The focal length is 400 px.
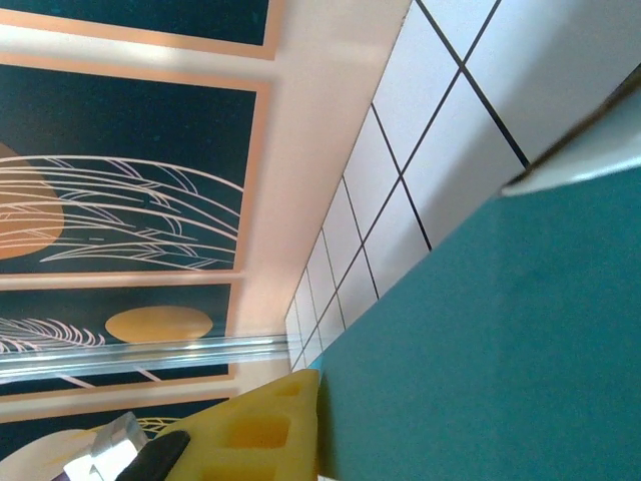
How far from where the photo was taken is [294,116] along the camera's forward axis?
386mm

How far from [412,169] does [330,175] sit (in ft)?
0.531

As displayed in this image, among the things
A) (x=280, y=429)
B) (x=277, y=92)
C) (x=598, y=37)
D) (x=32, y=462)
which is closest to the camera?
(x=280, y=429)

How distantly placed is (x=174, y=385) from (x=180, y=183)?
0.485 m

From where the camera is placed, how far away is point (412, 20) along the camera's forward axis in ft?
1.017

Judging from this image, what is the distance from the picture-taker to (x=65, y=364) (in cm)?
72.2

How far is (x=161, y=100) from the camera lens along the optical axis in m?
0.346

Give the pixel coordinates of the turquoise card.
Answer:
(481, 341)

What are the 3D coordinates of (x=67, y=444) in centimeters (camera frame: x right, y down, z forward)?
(-43.0, 34.0, 66.7)

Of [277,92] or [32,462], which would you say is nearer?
[277,92]

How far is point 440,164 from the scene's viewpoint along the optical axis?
27.9 centimetres

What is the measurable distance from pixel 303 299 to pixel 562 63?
1.671 feet

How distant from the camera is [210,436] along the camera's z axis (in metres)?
0.063

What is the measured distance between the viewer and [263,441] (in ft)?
0.235

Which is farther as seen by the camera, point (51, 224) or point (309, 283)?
point (309, 283)

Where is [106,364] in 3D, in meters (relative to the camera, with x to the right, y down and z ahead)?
(-0.402, 0.225, 0.738)

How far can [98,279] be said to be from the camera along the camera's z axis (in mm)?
553

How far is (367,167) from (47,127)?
0.965 feet
